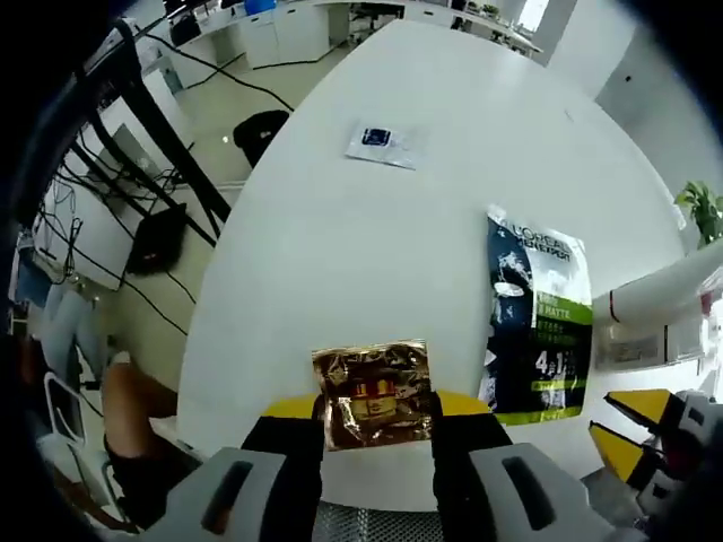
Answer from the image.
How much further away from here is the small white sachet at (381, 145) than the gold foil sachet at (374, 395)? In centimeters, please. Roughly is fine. 6
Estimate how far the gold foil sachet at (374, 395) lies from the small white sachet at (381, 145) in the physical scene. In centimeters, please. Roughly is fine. 19
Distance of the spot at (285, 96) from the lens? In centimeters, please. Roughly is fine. 130
